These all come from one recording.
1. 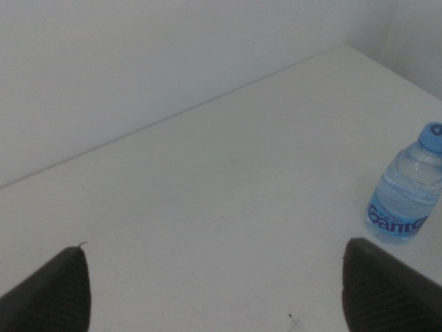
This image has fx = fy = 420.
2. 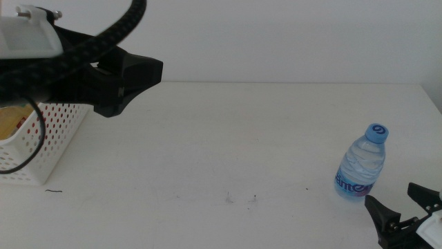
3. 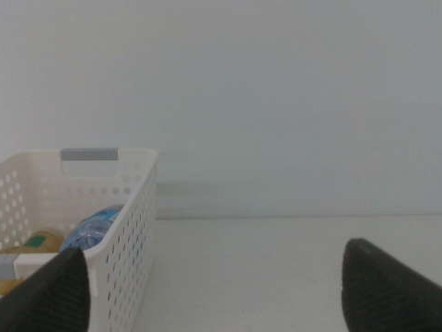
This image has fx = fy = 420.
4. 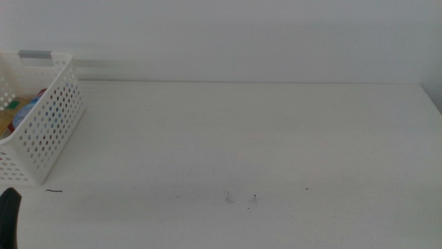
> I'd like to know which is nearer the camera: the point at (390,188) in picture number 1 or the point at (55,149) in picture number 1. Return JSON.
{"value": "point at (390,188) in picture number 1"}
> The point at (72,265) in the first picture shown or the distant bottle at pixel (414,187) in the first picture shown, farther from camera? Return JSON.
{"value": "distant bottle at pixel (414,187) in the first picture shown"}
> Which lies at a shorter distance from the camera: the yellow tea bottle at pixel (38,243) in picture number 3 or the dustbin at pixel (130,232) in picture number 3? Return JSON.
{"value": "dustbin"}
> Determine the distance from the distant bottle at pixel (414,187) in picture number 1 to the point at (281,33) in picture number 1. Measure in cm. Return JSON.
{"value_cm": 39.7}
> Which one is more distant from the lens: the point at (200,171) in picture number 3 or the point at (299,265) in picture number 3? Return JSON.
{"value": "point at (200,171) in picture number 3"}
